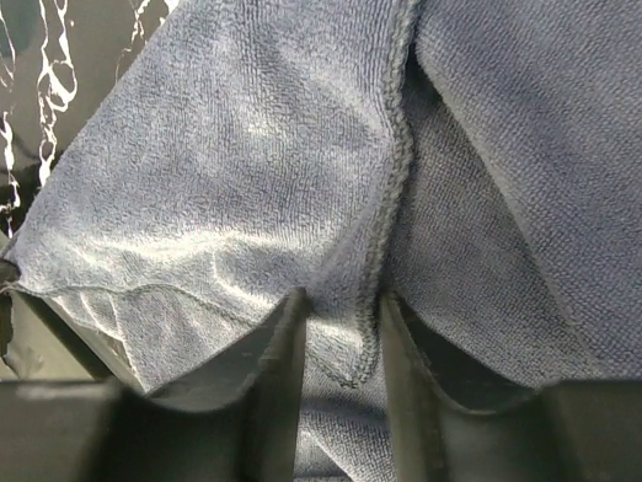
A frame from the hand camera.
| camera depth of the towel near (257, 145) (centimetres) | 14.7 |
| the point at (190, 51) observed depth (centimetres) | 14.6 |
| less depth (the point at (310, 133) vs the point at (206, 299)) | point at (310, 133) |
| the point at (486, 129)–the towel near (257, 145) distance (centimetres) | 7.0 |
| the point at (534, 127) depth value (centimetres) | 10.3 |
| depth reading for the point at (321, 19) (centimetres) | 12.0 |
